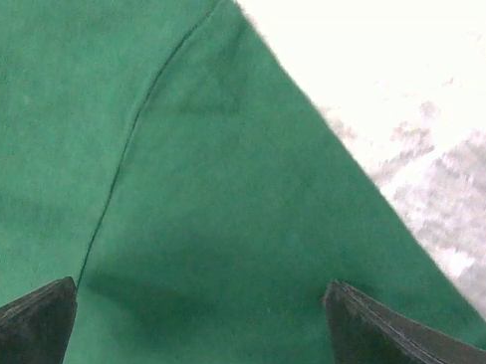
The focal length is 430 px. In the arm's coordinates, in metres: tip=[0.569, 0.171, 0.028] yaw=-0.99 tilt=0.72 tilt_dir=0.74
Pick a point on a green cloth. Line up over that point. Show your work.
Green cloth: at (43, 139)
Spot straight below the gripper: (202, 283)
Gap right in the image ≈ -0.058 m
Gap up in the image ≈ 0.052 m
Image right, in the arm's axes = (cos(yaw), sin(yaw)) = (cos(-0.99), sin(-0.99)) = (0.549, -0.836)
Image up, in the arm's axes = (-sin(yaw), cos(yaw)) = (0.836, 0.549)
Move = gap right * image right + gap up * image up = -0.058 * (0.549, -0.836) + 0.052 * (0.836, 0.549) = (0.012, 0.077) m
New position = tip + move = (0.569, 0.171) + (0.012, 0.077) = (0.581, 0.248) m
Length of the move = sqrt(0.012^2 + 0.077^2) = 0.078 m
Lined up to begin with (within 0.02 m)? 0.078 >= 0.02, so no
